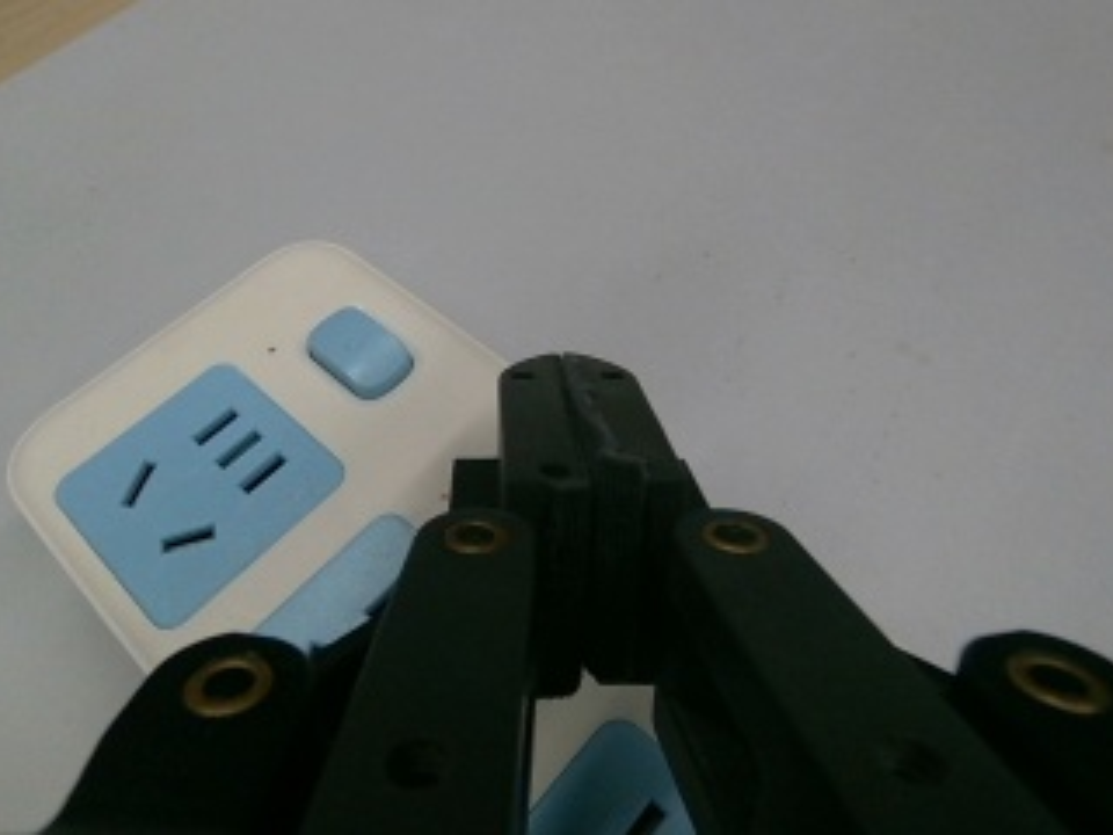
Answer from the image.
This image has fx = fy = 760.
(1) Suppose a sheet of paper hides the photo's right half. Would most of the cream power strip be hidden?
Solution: no
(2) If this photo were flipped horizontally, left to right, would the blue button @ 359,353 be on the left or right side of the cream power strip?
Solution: left
